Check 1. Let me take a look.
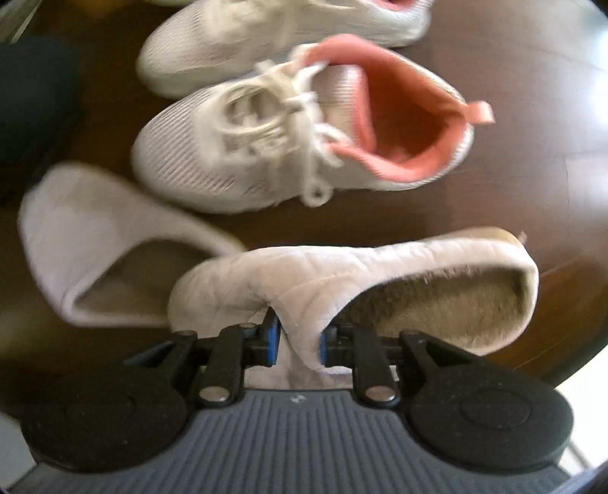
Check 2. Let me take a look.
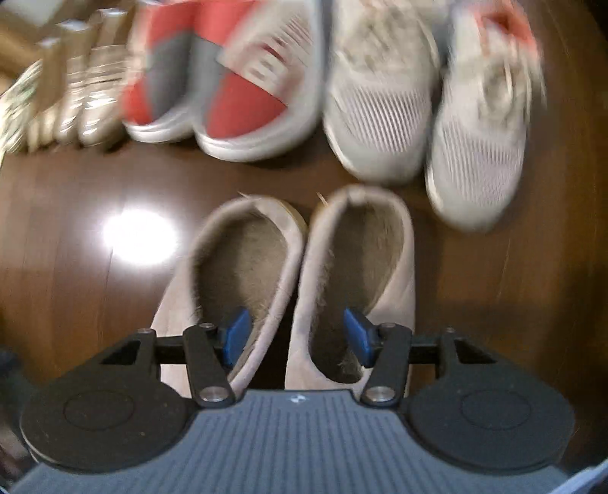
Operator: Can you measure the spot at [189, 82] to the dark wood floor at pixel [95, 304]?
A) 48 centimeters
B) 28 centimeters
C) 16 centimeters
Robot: B) 28 centimeters
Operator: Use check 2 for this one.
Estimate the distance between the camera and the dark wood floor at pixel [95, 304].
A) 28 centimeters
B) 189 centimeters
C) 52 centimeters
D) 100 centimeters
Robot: A) 28 centimeters
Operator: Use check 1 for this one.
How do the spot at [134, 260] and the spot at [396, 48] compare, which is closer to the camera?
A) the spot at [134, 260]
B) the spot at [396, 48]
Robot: B) the spot at [396, 48]
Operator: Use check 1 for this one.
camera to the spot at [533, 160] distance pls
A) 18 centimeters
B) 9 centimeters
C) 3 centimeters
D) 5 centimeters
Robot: A) 18 centimeters
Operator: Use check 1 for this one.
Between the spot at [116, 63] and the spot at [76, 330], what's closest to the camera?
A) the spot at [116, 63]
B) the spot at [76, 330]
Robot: A) the spot at [116, 63]
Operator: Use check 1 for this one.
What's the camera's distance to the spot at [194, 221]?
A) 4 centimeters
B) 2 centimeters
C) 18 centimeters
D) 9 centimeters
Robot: C) 18 centimeters
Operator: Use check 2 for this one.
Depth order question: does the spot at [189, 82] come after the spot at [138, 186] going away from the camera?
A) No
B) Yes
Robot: A) No
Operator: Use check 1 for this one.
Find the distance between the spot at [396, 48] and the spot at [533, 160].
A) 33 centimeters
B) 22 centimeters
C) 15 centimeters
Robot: C) 15 centimeters
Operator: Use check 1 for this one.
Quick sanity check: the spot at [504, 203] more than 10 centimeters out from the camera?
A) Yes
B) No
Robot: A) Yes
